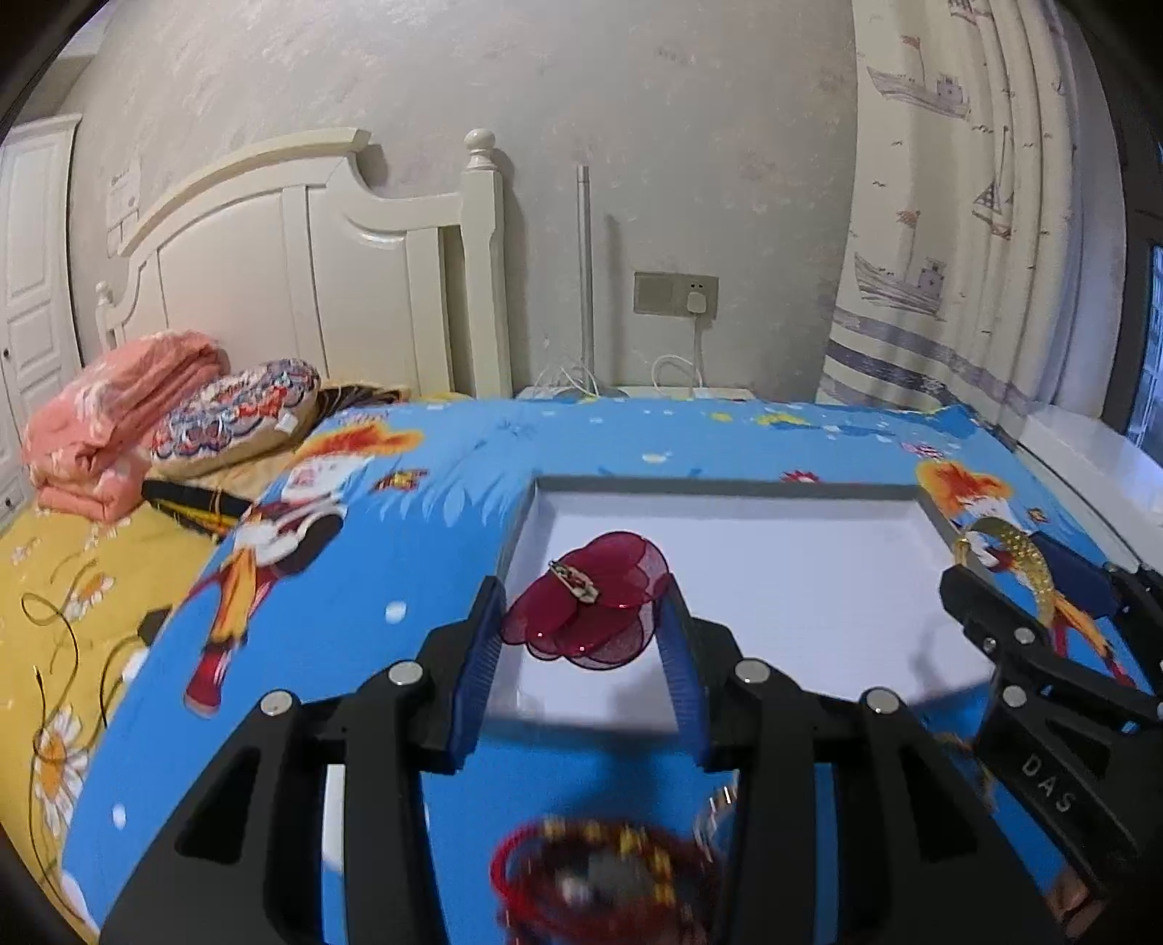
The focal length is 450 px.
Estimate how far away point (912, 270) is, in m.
0.49
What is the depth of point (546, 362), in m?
0.94
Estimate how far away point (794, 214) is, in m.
0.74
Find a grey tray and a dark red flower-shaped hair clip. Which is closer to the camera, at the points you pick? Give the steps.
Grey tray: at (727, 485), depth ≈ 28.3 cm
Dark red flower-shaped hair clip: at (589, 608), depth ≈ 10.3 cm
Depths: 10.3 < 28.3
Closer to the camera: dark red flower-shaped hair clip
